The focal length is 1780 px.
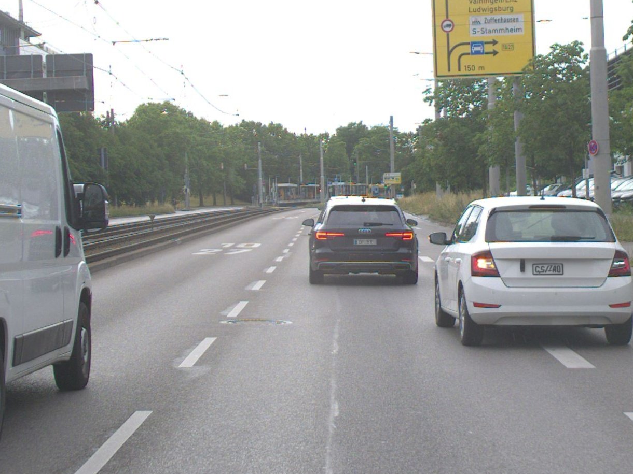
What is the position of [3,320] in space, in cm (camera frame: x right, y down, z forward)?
(-173, 46, 986)

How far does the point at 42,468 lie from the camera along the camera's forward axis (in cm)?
970

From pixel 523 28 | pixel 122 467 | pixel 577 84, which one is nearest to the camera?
pixel 122 467

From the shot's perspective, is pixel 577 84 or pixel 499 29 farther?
pixel 499 29

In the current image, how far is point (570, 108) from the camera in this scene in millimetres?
51257

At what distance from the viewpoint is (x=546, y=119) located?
5369 centimetres

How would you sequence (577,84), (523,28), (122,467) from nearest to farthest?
(122,467)
(577,84)
(523,28)

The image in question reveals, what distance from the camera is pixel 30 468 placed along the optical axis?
32.0 ft

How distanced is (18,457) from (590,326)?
7384 mm

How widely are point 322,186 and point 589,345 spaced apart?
36.2 feet

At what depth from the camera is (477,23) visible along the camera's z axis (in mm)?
56474

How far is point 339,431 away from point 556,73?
4191 cm

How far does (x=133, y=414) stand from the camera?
1203cm

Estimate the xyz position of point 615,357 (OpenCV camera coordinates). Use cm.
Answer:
(271, 109, 1610)

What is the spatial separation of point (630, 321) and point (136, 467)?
7.63 metres

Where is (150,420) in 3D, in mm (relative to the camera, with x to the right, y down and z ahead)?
(-1090, 1201, 11718)

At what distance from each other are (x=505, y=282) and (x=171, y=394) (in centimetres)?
413

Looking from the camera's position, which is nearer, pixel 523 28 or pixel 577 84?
pixel 577 84

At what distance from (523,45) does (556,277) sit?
41.1 m

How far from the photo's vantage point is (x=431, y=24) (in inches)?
2227

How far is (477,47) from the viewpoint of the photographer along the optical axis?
56486 mm

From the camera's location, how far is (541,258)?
52.6ft
